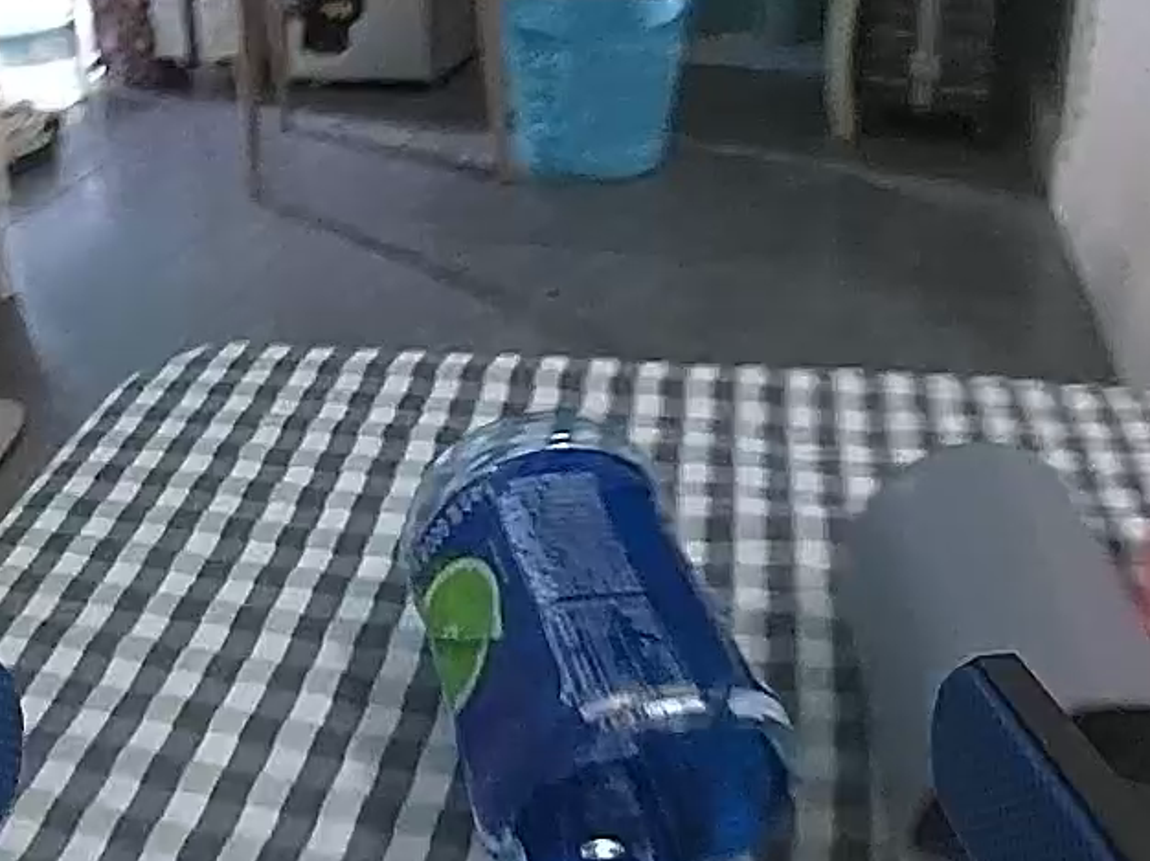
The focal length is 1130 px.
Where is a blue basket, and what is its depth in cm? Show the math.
Position in the image: (590, 57)
Opposite edges: (511, 88), (676, 81)
Apparent span = √((676 − 511)² + (88 − 81)²) = 165 px
Physical span ≈ 29.6 cm
Distance from the camera = focal length × physical span / apparent span = 1130 × 29.6 / 165 = 202.7 cm
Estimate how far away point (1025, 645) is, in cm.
20.2
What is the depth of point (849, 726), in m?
0.268
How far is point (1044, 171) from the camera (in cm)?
194.5
